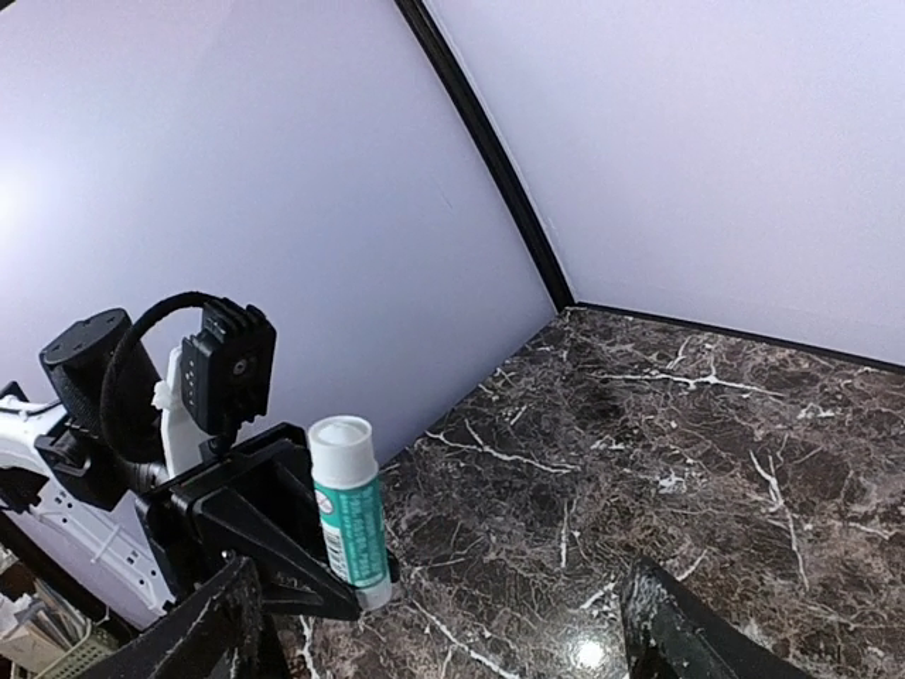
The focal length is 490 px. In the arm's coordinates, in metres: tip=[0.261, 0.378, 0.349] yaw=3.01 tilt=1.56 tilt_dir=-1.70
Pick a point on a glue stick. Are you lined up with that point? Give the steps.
Glue stick: pixel (341, 444)
Going straight down, the gripper lands: below the image
Error right in the image ~ -0.033 m
Error up in the image ~ 0.061 m
Image right, in the arm's axes = (cos(yaw), sin(yaw)) = (cos(3.01), sin(3.01)) = (-0.991, 0.131)
Image up, in the arm's axes = (-sin(yaw), cos(yaw)) = (-0.131, -0.991)
Move = error right * image right + error up * image up = -0.033 * (-0.991, 0.131) + 0.061 * (-0.131, -0.991) = (0.025, -0.065) m
Target = tip + move = (0.261, 0.378) + (0.025, -0.065) = (0.286, 0.313) m
Length of the move = sqrt(0.025**2 + (-0.065)**2) = 0.070 m
Lined up (within 0.02 m)? 0.070 >= 0.02, so no
